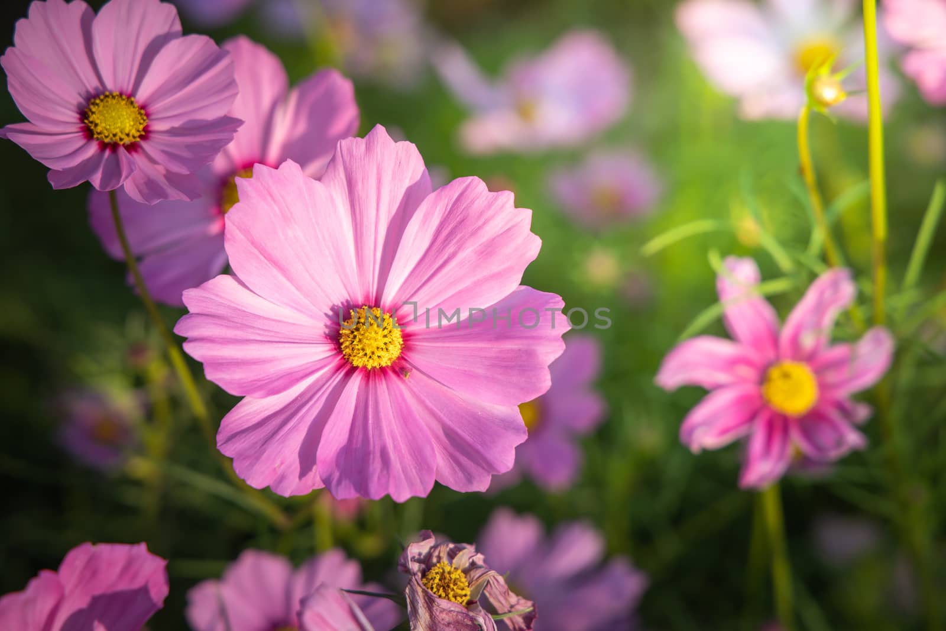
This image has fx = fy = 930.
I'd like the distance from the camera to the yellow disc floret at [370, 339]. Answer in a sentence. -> The depth is 18.1 cm.
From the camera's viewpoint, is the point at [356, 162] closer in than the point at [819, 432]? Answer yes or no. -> yes
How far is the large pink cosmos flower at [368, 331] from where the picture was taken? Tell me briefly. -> Roughly 18.2 cm from the viewpoint.
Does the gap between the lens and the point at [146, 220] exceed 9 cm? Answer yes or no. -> yes
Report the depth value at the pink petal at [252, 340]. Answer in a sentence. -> The depth is 17.7 cm.
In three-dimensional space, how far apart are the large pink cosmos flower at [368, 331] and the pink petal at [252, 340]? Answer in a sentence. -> It comes to 2.2 cm.
